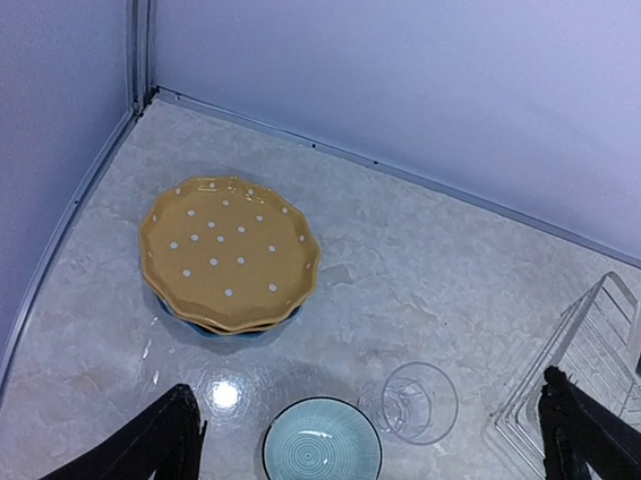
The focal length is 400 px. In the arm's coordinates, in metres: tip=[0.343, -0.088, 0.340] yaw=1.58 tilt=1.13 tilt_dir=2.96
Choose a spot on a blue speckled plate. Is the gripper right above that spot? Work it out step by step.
Blue speckled plate: pixel (321, 439)
Where the gripper would land: (243, 444)
Error right in the picture ≈ 0.072 m
Error up in the picture ≈ 0.010 m
Picture right, in the arm's axes = (cos(yaw), sin(yaw)) = (cos(1.58), sin(1.58)) = (-0.009, 1.000)
Picture up, in the arm's axes = (-sin(yaw), cos(yaw)) = (-1.000, -0.009)
Move = error right × picture right + error up × picture up = 0.072 × (-0.009, 1.000) + 0.010 × (-1.000, -0.009) = (-0.011, 0.072) m
New position = tip + move = (0.343, -0.088) + (-0.011, 0.072) = (0.332, -0.016) m
Length of the move = √((-0.011)² + 0.072²) = 0.073 m
Lined up (within 0.02 m)? 0.073 ≥ 0.02, so no
